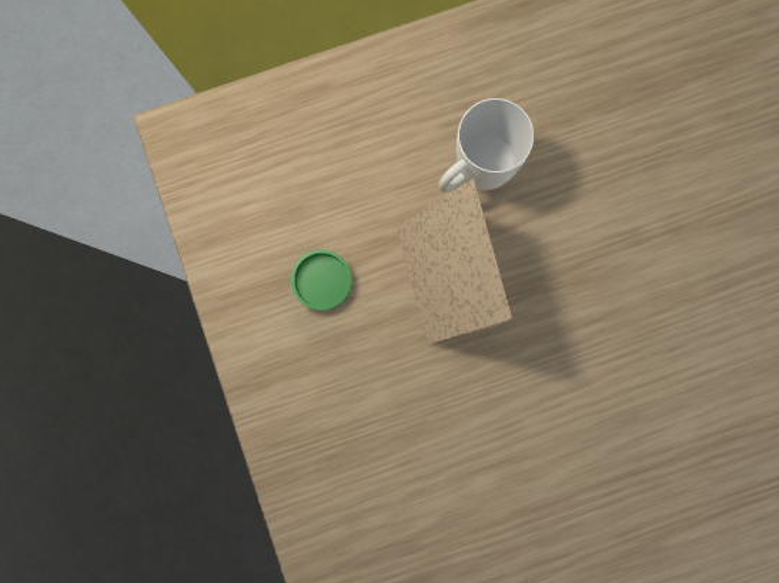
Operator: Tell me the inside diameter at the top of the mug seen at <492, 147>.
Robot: 0.07 metres
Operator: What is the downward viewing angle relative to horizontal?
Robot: 83 degrees
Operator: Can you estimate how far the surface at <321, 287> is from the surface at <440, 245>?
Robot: 0.14 metres
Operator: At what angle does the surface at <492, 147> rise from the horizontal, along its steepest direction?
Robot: 0 degrees
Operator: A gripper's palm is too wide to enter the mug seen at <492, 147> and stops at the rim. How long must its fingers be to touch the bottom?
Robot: 0.07 metres
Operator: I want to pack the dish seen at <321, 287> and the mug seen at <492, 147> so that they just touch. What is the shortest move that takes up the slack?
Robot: 0.12 metres
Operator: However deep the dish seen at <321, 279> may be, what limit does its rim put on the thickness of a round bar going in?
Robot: 0.06 metres
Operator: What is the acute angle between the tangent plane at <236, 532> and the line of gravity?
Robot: 0 degrees
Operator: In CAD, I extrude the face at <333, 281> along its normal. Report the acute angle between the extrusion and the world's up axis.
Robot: 0 degrees
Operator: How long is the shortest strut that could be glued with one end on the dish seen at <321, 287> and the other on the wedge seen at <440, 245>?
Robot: 0.06 metres
